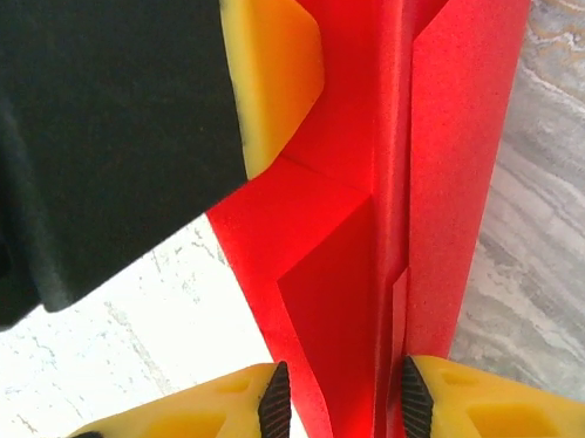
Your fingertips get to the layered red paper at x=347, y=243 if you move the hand 0.001 metres to the right, 0.019 metres up and 0.023 metres forward.
